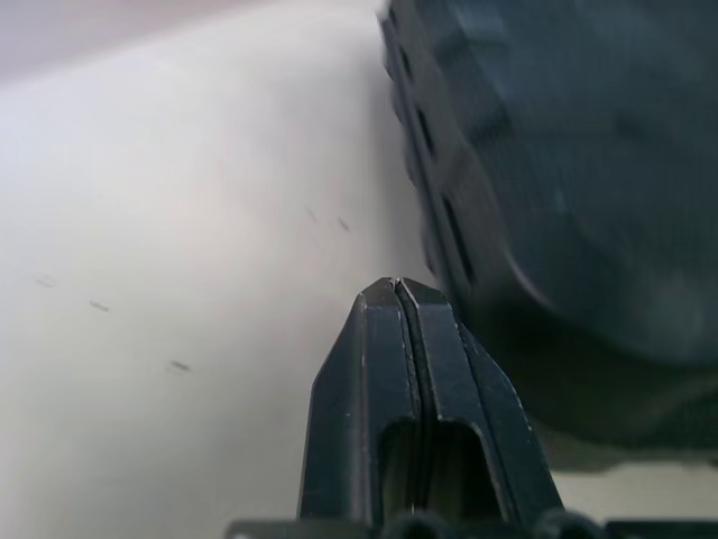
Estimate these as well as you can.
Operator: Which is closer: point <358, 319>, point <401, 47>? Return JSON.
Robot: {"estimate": "point <358, 319>"}
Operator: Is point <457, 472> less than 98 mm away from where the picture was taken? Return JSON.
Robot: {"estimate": true}
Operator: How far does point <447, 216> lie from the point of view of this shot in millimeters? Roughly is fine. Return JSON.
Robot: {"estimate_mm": 113}
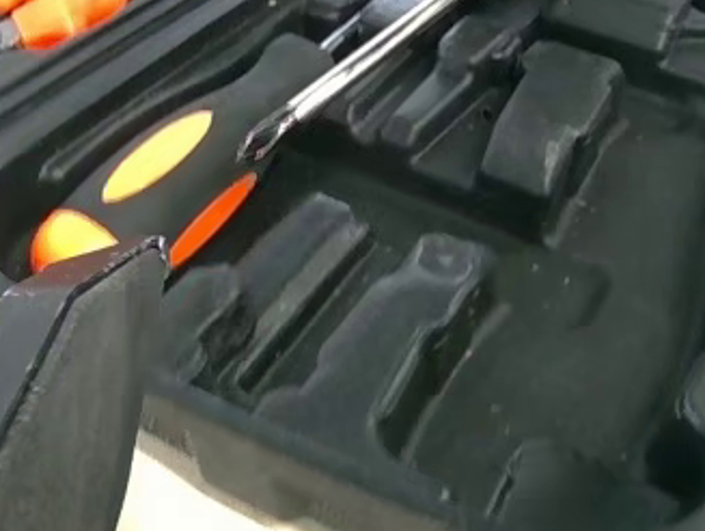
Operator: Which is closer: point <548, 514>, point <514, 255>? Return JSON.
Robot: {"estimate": "point <548, 514>"}
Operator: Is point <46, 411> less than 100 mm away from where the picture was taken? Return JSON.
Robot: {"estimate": true}
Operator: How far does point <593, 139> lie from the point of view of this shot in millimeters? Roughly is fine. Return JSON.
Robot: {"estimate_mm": 193}
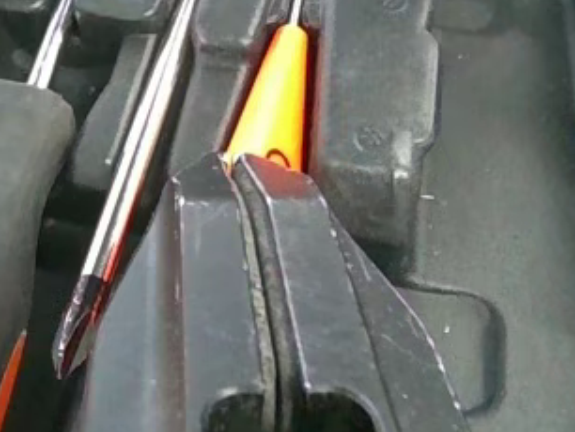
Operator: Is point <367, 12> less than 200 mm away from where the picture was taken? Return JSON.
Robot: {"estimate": true}
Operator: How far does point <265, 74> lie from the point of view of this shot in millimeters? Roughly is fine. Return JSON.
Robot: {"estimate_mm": 130}
